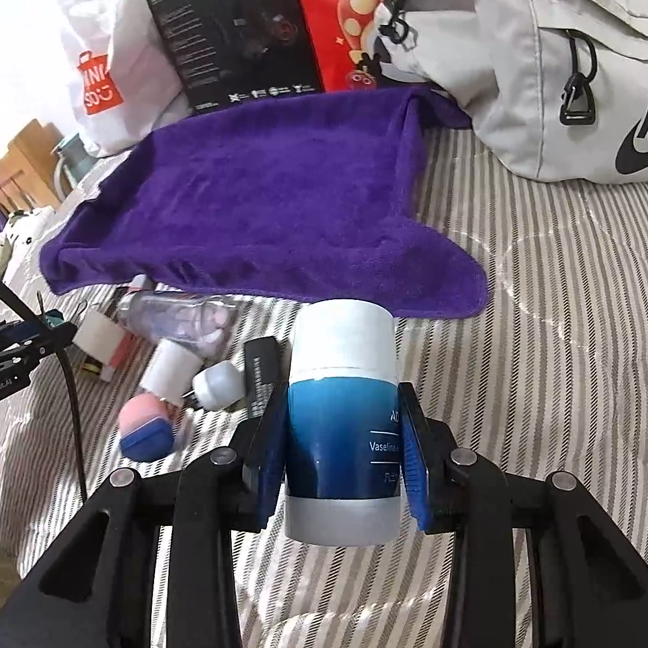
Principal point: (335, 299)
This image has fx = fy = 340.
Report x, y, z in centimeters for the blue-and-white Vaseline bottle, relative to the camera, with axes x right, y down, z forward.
(0.0, 3.1, 9.2)
